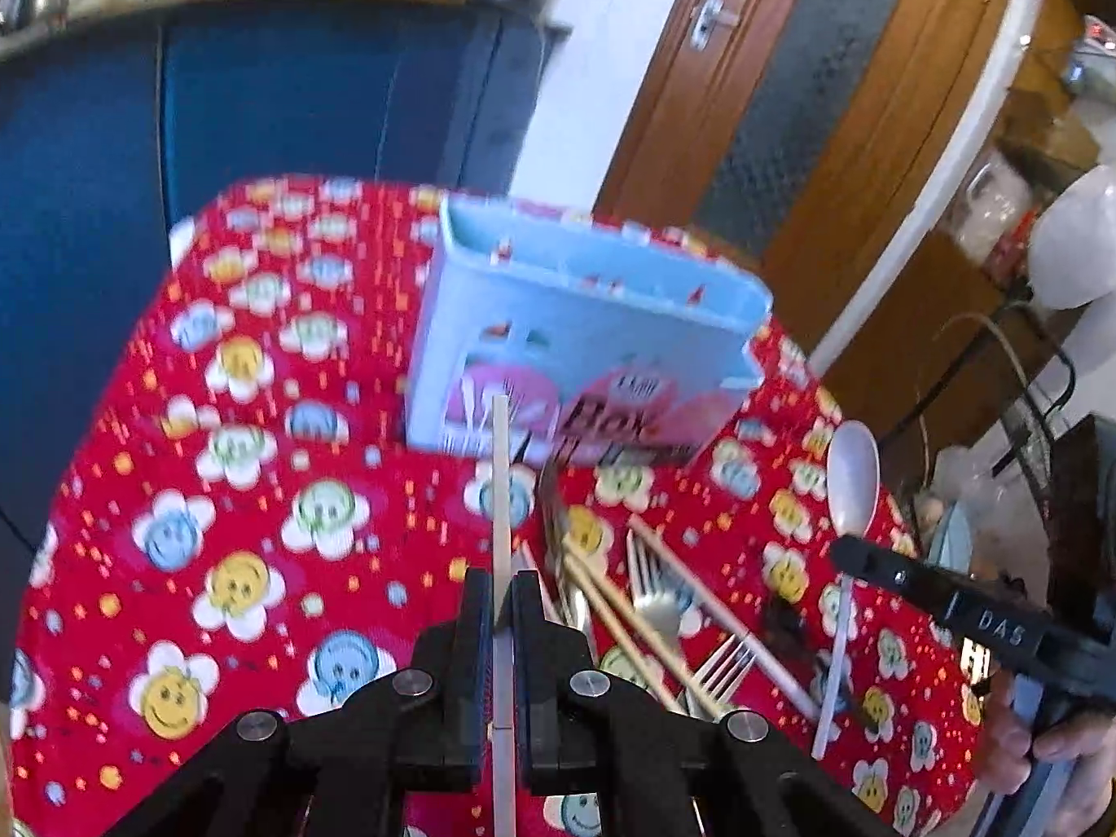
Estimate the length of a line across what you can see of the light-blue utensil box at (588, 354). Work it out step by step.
True size ≈ 12.5 cm
Opposite edges: (572, 459), (609, 226)
Size in pixels = √((609 − 572)² + (459 − 226)²) = 236 px
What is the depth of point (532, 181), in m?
1.482
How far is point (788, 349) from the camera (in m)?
0.452
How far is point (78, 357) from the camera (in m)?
0.446
